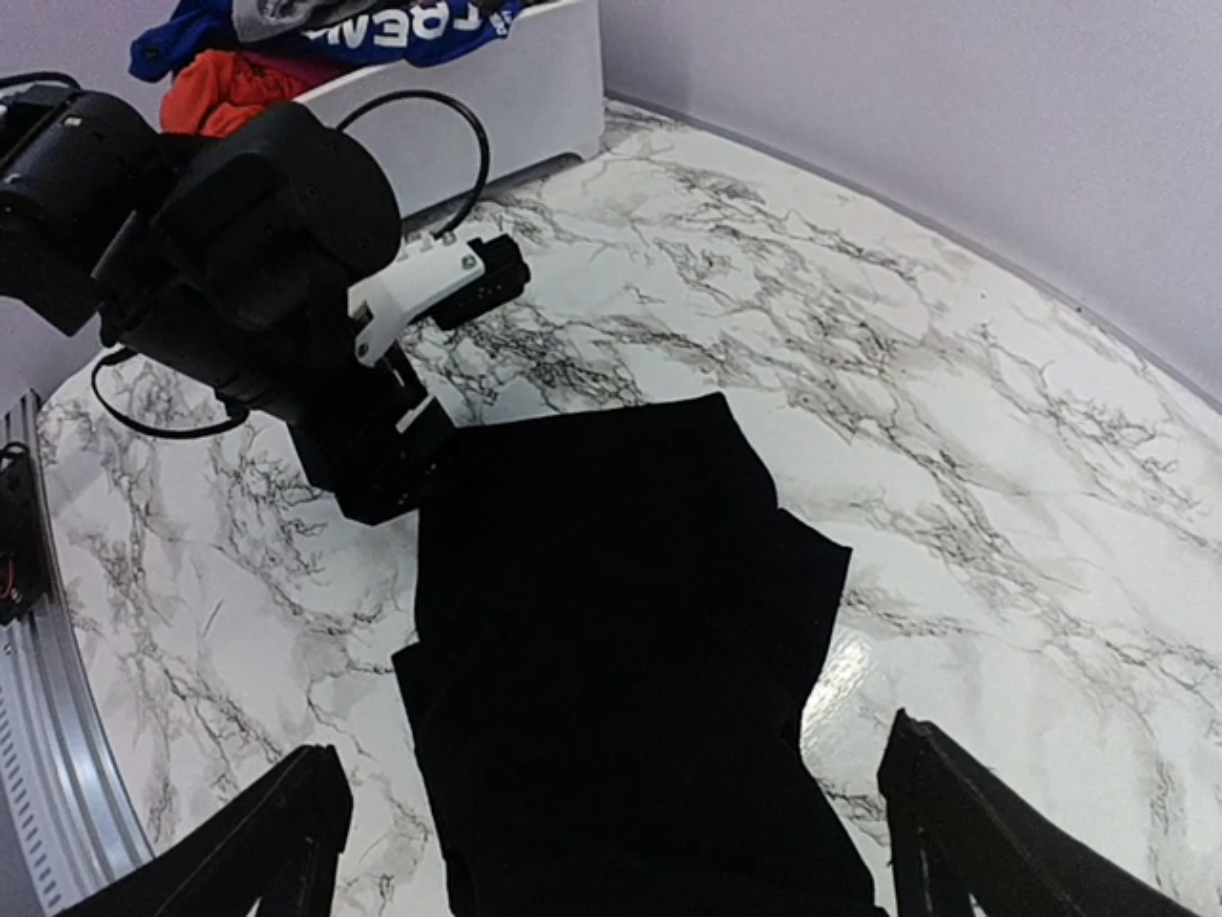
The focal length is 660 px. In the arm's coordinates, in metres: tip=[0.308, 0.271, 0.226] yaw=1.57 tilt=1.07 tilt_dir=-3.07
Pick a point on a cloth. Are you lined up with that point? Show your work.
Cloth: at (625, 612)
Spot straight below the gripper: (664, 830)
Offset right in the image ≈ -0.014 m
Offset up in the image ≈ 0.110 m
Image right, in the arm's axes = (cos(yaw), sin(yaw)) = (cos(1.57), sin(1.57)) = (0.001, 1.000)
Image up, in the arm's axes = (-sin(yaw), cos(yaw)) = (-1.000, 0.001)
Move = offset right · image right + offset up · image up = -0.014 · (0.001, 1.000) + 0.110 · (-1.000, 0.001) = (-0.110, -0.014) m
Target = tip + move = (0.308, 0.271) + (-0.110, -0.014) = (0.198, 0.257) m
Length of the move = √((-0.110)² + (-0.014)²) = 0.111 m
Lined up (within 0.02 m)? 0.111 ≥ 0.02, so no
